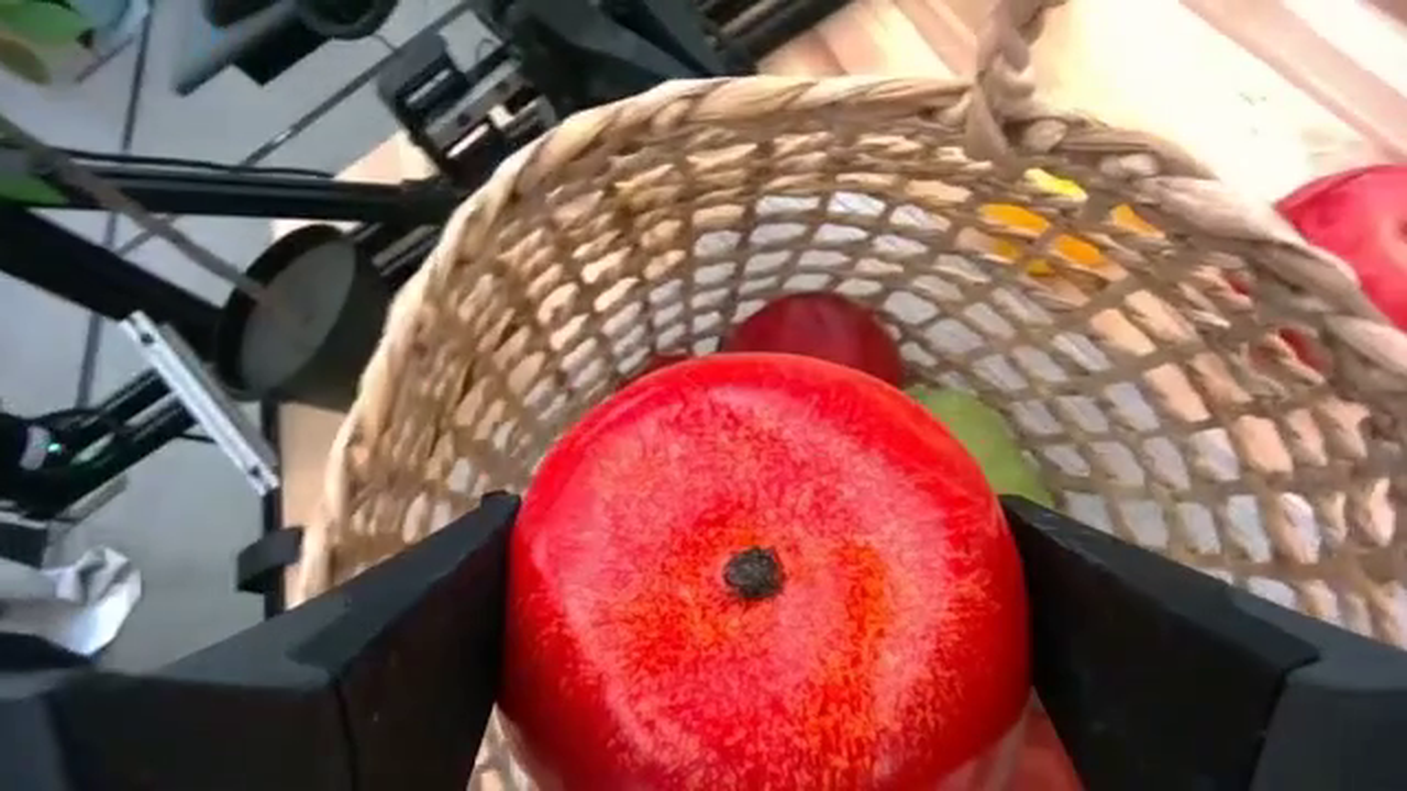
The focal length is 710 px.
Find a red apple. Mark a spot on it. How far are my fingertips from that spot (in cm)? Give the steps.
Where the fingertips would meet: at (767, 521), depth ≈ 10.9 cm
Red apple: at (770, 592), depth ≈ 8.1 cm
Ahead = object depth - fingertip depth = 8.1 - 10.9 = -2.8 cm
Right of the fingertips ≈ -0.2 cm
Down from the fingertips ≈ 0.3 cm
Total distance = √(ahead² + right² + down²) = √((-2.8)² + (-0.2)² + 0.3²) = 2.8 cm
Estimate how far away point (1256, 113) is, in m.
0.343
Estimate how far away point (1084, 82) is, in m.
0.385
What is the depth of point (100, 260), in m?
0.461
